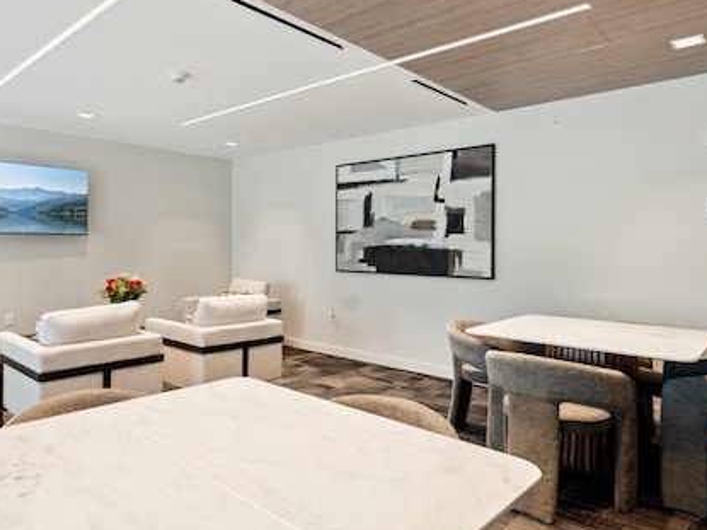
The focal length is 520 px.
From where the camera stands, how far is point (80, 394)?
1.56 meters

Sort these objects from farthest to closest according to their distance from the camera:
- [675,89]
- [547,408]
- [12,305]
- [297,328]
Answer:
1. [297,328]
2. [12,305]
3. [675,89]
4. [547,408]

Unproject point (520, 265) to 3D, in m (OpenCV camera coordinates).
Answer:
(1.47, -0.01, 4.86)

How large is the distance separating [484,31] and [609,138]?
1894 millimetres

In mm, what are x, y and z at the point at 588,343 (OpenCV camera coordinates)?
(1298, 429, 3112)

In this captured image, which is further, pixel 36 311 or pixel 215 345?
pixel 36 311

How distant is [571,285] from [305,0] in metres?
3.26

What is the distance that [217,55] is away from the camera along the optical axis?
3281 millimetres

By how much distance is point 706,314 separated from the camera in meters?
4.04

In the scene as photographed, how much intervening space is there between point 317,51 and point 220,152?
3863mm

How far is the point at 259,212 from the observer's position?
7.10 meters

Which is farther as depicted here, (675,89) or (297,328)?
(297,328)

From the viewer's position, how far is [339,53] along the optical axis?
3.32 m

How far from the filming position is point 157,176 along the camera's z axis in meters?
6.50

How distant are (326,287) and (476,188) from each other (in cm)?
223

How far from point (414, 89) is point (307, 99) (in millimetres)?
918

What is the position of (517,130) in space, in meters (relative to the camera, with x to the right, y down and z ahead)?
(1.46, -1.24, 4.84)

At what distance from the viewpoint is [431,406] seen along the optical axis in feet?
14.5

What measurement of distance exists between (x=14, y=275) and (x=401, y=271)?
13.6ft

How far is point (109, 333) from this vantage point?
345 centimetres

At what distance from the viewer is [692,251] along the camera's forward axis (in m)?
4.08

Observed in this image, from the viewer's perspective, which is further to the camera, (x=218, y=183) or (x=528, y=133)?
(x=218, y=183)

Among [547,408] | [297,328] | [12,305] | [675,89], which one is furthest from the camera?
[297,328]
